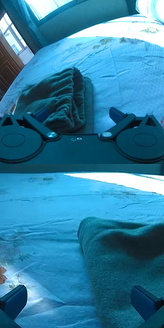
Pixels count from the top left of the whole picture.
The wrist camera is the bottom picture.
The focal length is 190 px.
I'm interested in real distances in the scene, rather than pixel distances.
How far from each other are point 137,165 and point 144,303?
1.661 m

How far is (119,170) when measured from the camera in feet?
4.953

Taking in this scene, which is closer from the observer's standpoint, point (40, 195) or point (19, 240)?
point (19, 240)

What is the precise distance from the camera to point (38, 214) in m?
0.473

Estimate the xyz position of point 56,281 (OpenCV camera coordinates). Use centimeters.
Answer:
(-3.6, 5.1, 26.1)

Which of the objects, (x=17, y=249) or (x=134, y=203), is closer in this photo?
(x=17, y=249)

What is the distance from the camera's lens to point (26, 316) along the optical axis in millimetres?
205

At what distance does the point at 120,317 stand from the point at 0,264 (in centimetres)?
21.7

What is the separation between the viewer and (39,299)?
0.232 metres

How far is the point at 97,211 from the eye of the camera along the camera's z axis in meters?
0.486

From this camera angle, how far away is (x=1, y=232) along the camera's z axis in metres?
0.389

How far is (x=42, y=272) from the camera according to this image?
27.9cm

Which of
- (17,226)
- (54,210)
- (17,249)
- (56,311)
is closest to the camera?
(56,311)

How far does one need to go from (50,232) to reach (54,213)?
106mm

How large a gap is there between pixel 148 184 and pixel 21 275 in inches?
29.74

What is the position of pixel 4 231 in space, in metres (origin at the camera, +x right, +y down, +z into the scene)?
(-0.174, -0.031, 0.389)

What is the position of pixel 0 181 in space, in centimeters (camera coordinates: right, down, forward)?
(-43.3, -34.6, 87.5)

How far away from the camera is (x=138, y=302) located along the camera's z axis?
0.416 feet

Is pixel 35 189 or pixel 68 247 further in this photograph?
pixel 35 189

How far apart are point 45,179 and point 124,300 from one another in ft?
2.654

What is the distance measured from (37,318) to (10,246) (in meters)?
0.184

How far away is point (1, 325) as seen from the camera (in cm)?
7.0

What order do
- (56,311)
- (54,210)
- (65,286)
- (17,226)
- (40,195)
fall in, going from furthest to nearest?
(40,195) > (54,210) > (17,226) > (65,286) > (56,311)
